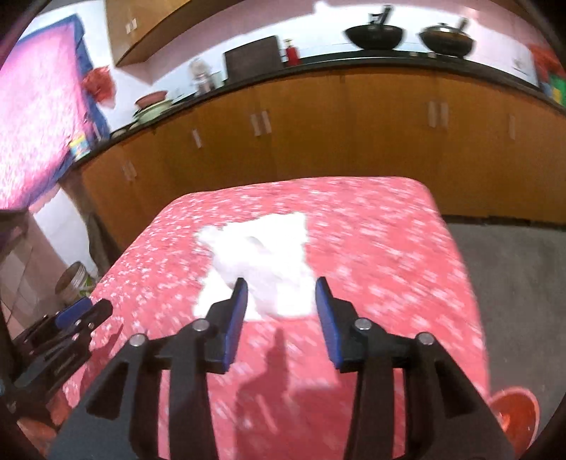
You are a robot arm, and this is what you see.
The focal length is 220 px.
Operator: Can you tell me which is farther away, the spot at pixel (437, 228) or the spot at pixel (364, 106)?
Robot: the spot at pixel (364, 106)
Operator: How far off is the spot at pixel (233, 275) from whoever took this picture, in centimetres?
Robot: 22.0 cm
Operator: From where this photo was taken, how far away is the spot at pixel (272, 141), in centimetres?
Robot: 93.9 cm
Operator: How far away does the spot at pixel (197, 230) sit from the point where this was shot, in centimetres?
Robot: 35.3 cm
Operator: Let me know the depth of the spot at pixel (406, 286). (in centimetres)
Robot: 18.3 cm
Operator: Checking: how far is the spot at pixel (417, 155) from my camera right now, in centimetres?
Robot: 74.3 cm
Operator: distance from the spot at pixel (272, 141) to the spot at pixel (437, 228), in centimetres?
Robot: 85.2 cm
